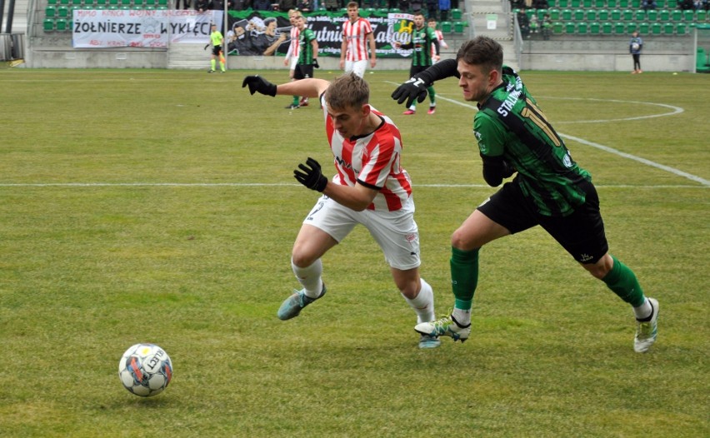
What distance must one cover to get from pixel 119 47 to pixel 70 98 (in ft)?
56.9

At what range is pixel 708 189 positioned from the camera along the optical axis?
10.7 m

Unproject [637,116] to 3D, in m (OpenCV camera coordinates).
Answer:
(5.63, -2.04, 19.06)

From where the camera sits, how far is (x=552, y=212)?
5.15 m

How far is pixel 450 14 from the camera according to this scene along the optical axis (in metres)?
42.9

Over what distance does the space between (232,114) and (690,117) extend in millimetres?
9147

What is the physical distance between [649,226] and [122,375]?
228 inches

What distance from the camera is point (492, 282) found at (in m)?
6.91

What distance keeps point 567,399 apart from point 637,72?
36761mm

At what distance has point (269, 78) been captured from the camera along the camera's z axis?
31.6m

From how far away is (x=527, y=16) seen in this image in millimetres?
43000

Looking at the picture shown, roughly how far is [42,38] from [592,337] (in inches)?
1506

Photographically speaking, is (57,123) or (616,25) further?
(616,25)

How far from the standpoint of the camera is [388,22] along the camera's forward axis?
40562 mm

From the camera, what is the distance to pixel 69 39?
40.0 m

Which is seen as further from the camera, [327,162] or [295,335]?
[327,162]

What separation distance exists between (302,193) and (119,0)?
3502 centimetres

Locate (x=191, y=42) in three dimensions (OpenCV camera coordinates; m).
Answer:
(-6.80, -7.32, 39.66)

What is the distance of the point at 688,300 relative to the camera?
6.45 meters

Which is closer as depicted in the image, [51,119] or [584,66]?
[51,119]

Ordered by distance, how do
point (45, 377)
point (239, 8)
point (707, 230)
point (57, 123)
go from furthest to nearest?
point (239, 8) → point (57, 123) → point (707, 230) → point (45, 377)

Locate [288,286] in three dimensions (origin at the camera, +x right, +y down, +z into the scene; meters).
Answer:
(-0.47, 0.48, 6.72)

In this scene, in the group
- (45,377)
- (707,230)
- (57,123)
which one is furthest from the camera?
(57,123)
